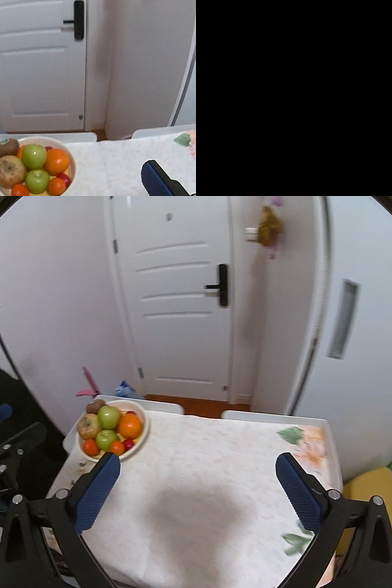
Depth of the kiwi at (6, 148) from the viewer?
roughly 13.5 inches
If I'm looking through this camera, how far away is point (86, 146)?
roughly 18.2 inches
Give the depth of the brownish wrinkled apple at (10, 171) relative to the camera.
roughly 11.8 inches
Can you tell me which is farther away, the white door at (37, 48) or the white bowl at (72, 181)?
the white door
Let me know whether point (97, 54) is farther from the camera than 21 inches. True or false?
true
